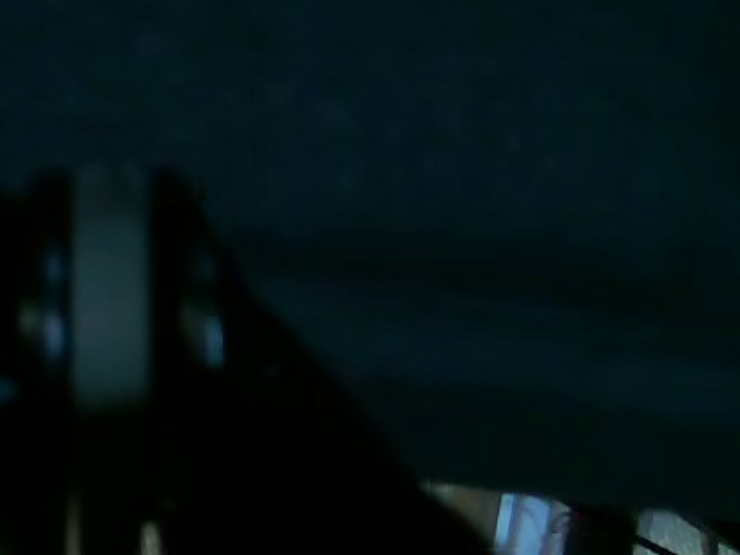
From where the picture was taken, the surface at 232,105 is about 4.9 inches away.
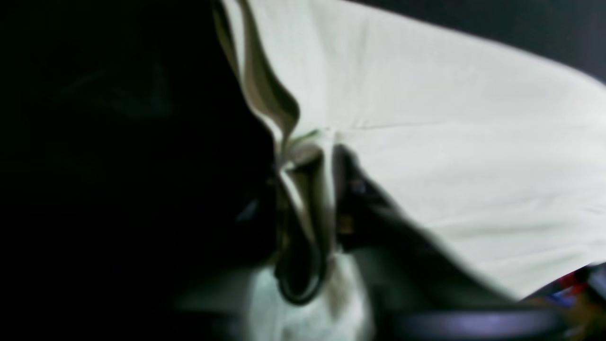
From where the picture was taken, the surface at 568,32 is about 5.9 inches away.
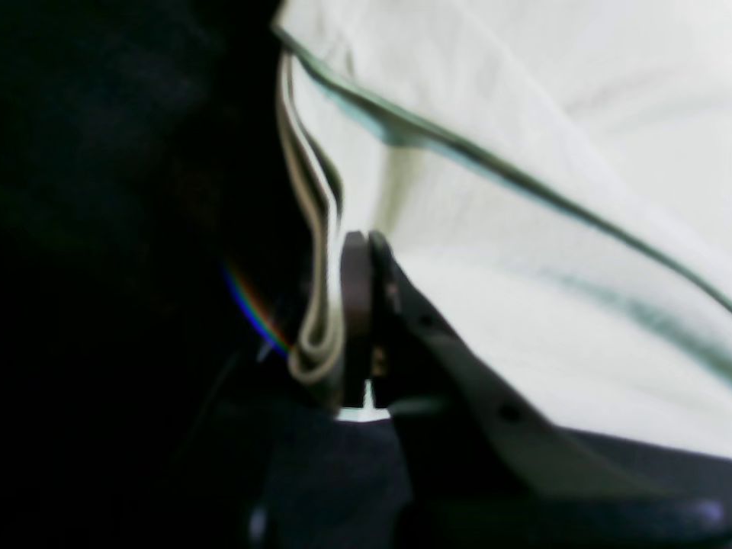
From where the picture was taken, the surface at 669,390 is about 7.0 inches away.
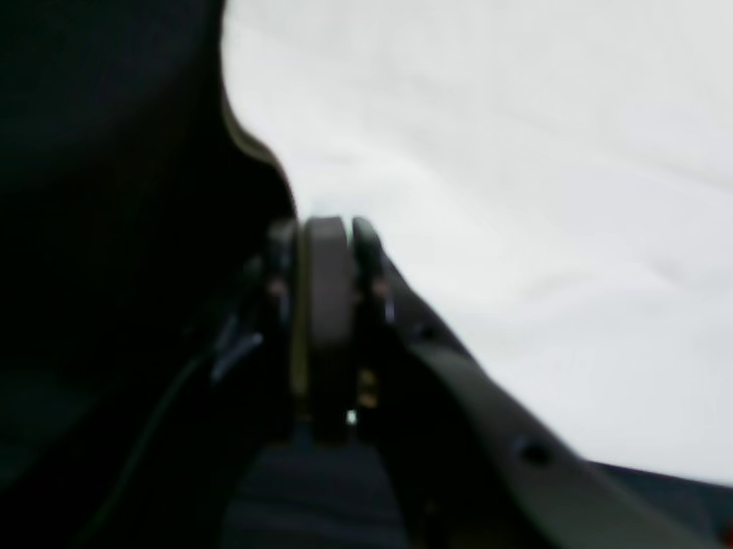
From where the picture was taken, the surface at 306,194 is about 6.6 inches away.
